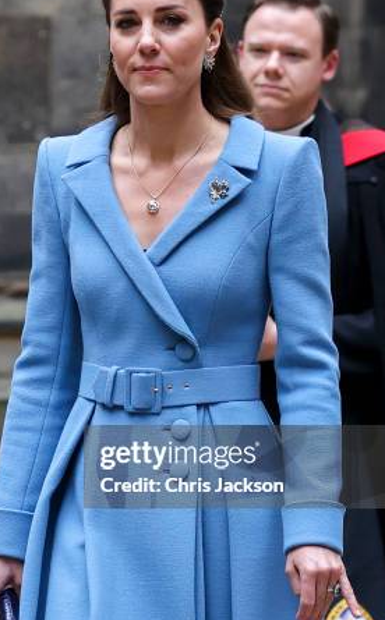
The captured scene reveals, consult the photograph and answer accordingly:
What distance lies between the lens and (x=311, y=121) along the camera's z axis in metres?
11.4

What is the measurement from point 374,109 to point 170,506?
7.96 meters

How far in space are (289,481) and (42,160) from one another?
0.96 metres

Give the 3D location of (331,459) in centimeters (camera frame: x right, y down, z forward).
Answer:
(25, 27, 776)

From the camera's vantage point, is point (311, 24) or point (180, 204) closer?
point (180, 204)

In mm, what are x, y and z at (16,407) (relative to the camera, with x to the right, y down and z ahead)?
(-332, 184, 8162)

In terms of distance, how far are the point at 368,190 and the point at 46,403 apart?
317cm

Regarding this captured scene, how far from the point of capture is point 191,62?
8002mm

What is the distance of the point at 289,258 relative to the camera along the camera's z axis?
784 cm

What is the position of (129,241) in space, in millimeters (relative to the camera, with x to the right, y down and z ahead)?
(-115, -124, 7887)

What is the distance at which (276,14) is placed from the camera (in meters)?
11.6

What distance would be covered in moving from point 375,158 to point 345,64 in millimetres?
4374

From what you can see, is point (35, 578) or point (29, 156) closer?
point (35, 578)

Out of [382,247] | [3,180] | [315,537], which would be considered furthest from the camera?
[3,180]

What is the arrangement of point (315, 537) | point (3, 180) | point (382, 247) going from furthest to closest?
point (3, 180) → point (382, 247) → point (315, 537)

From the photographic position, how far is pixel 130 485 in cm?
786

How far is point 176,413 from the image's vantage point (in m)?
7.85

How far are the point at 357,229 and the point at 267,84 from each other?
1.52 feet

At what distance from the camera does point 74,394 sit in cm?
827

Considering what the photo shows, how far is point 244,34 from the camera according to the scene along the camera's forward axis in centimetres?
1167

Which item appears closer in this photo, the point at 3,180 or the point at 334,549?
the point at 334,549

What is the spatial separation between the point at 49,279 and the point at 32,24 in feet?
22.2

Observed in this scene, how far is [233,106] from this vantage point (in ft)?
27.7
